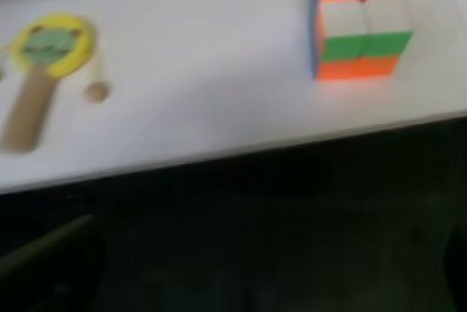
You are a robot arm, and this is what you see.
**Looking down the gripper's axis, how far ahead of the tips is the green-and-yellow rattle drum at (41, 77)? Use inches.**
5.9

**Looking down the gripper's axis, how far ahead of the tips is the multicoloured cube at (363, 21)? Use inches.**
5.4

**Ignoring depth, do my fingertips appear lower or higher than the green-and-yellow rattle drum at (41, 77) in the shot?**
lower

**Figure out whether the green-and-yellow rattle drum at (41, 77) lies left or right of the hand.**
left

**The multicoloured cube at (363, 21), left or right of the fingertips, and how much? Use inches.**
1.8 right

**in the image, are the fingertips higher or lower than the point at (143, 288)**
higher

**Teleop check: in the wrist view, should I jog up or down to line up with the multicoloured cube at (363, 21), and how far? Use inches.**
0.8 up

